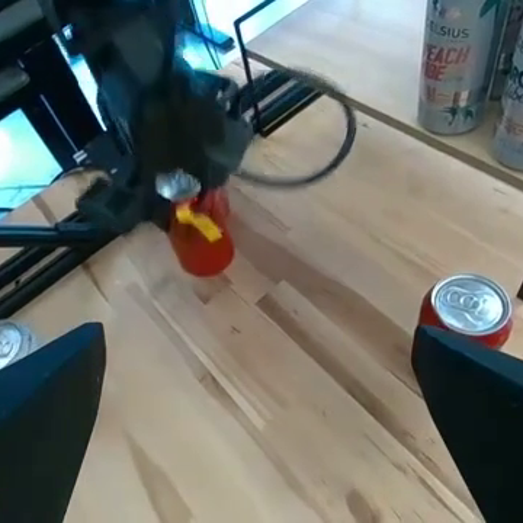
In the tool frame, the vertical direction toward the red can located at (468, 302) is down.
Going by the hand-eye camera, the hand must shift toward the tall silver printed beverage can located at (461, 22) up.
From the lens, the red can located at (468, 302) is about 349 mm away.
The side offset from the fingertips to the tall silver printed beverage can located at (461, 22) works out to 156 mm to the right.
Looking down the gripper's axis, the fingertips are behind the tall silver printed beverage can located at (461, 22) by 276 mm.
